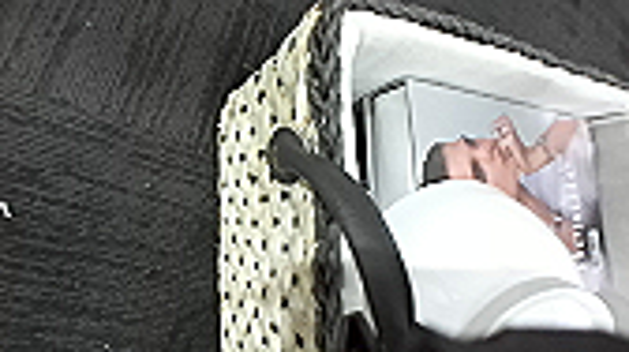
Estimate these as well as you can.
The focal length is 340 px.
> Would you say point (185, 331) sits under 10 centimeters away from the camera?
No.
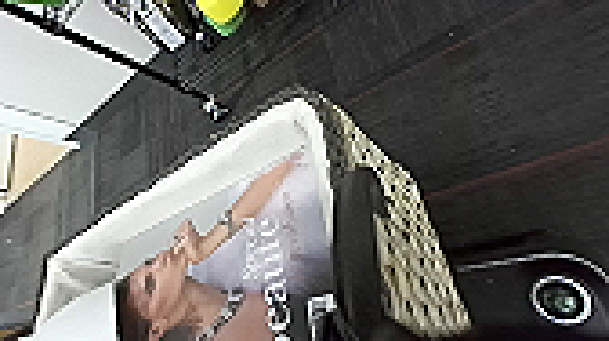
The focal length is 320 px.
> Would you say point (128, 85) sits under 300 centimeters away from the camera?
Yes.
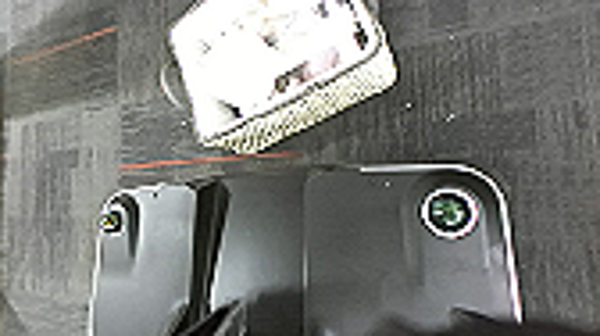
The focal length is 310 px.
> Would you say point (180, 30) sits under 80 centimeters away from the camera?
Yes.
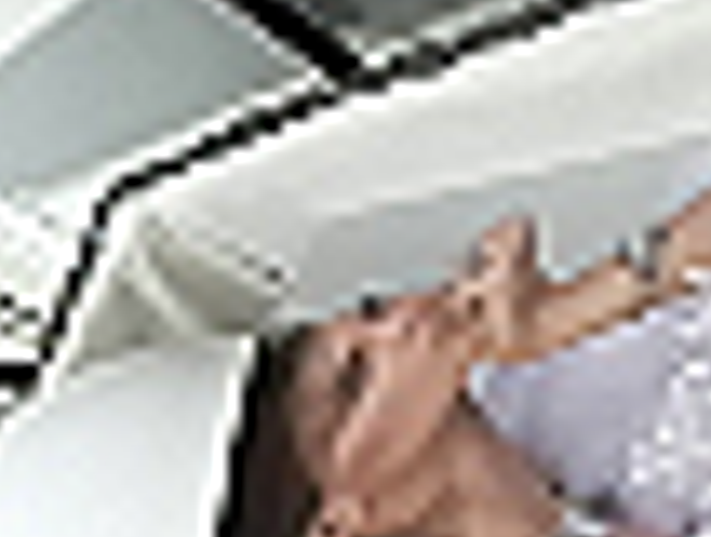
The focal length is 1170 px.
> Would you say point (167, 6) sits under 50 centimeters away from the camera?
No.
